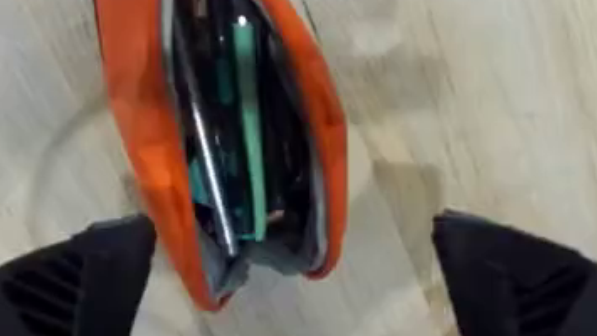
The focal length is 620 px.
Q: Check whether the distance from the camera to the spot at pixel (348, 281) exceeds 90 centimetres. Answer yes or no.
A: No.
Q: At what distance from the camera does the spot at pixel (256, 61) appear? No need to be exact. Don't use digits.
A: Thirty-one centimetres.
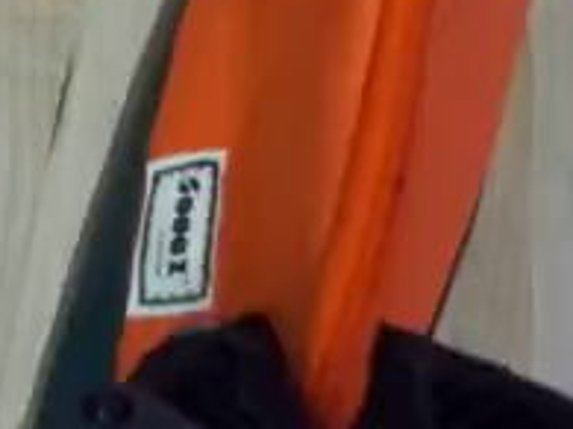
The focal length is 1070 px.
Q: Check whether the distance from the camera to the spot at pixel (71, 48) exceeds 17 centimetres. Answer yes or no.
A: Yes.
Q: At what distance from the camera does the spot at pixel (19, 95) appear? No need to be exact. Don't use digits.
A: Twenty-eight centimetres.
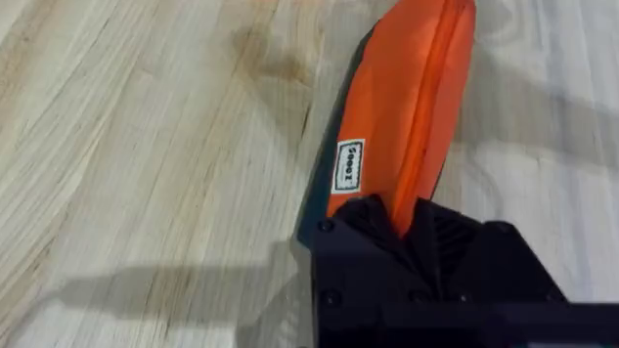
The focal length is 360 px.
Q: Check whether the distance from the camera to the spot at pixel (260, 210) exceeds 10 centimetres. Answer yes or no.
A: Yes.
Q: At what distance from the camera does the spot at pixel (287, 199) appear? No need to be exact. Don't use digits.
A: Twenty-six centimetres.
